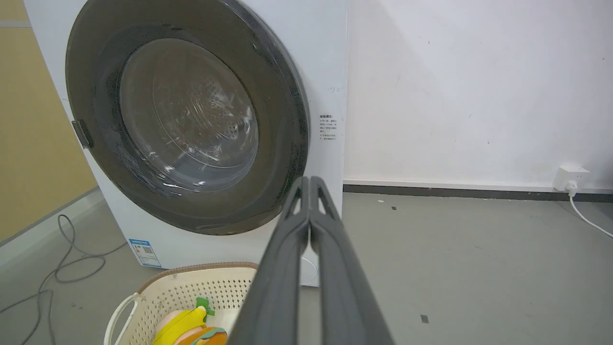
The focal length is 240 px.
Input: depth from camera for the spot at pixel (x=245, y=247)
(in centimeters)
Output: 59.3
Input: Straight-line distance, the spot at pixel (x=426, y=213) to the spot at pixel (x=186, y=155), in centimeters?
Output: 87.5
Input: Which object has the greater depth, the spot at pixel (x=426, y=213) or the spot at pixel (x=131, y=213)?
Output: spot at pixel (x=426, y=213)
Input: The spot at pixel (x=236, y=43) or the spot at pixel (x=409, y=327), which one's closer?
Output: spot at pixel (x=236, y=43)
